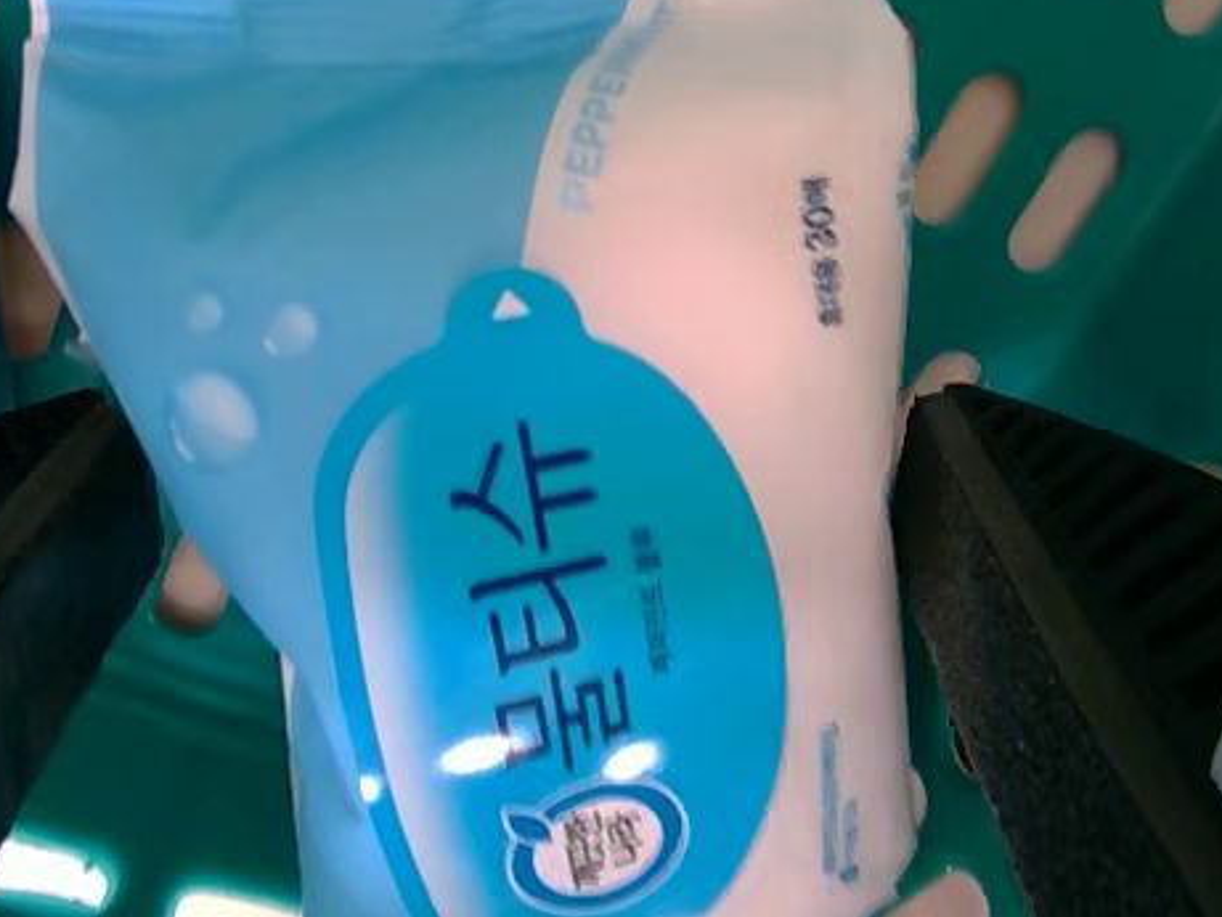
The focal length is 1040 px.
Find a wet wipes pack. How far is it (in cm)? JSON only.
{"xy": [478, 266], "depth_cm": 9.3}
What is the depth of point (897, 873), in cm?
13.1
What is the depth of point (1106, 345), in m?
0.155
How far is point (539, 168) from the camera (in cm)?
9.4
